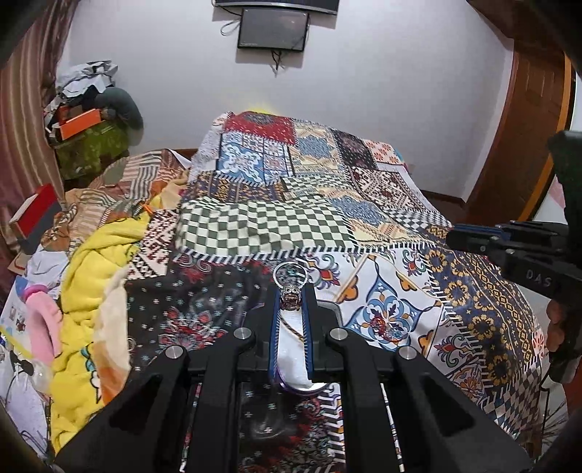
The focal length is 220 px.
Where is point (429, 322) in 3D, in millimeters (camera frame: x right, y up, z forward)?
(185, -119, 245)

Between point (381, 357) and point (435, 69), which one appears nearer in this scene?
point (381, 357)

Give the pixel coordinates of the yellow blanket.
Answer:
(91, 284)

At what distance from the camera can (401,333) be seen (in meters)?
0.23

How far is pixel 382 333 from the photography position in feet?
0.77

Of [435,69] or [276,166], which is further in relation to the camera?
[435,69]

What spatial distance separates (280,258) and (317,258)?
4.8cm

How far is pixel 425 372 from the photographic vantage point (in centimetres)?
5.4

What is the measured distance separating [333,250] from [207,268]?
161 mm

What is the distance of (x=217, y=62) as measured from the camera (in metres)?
1.03

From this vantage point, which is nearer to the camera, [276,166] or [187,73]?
[276,166]

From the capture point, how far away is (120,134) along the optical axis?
3.643 feet

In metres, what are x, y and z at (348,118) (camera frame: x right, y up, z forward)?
(0.391, 0.811, 1.374)

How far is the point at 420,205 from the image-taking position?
0.60 m

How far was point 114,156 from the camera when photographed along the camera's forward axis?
3.558 feet

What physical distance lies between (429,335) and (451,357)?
0.05 m

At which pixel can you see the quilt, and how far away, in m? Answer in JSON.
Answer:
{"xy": [382, 226], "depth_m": 0.367}

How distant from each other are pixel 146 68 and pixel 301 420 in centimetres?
179.3

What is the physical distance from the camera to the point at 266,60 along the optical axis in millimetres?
1072
